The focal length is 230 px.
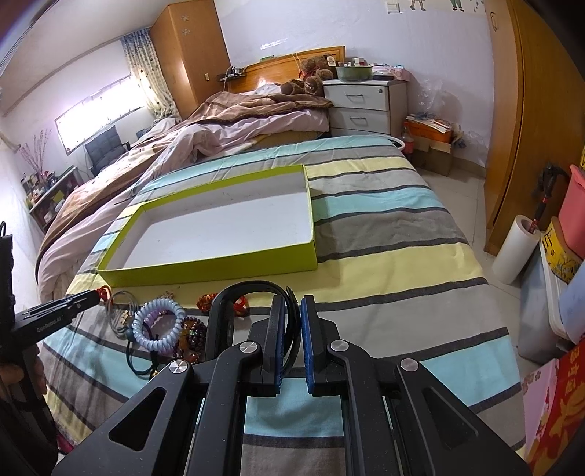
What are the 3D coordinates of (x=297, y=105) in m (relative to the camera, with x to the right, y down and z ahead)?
(0.030, -0.735, 1.102)

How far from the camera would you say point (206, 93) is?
6.389ft

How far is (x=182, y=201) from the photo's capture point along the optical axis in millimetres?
316

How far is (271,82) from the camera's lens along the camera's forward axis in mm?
1723

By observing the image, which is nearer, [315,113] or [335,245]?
[335,245]

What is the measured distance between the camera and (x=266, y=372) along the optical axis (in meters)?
0.06

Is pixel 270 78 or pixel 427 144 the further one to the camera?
pixel 270 78

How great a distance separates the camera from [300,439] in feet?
0.31

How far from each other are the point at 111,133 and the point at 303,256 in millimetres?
2908

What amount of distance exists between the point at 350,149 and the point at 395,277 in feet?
0.92

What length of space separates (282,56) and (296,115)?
1032 mm

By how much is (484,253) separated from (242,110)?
1368 mm

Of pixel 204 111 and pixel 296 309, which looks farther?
pixel 204 111

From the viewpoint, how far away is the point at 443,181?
113.2cm

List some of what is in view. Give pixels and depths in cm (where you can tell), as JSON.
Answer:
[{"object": "black wristband", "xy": [222, 312], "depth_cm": 11.9}, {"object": "red cord", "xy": [104, 291]}]

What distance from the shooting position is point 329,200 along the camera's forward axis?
26.8 cm

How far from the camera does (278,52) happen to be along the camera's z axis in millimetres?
1573

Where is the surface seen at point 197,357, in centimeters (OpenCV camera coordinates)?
(-7.2, 9.1, 14.4)
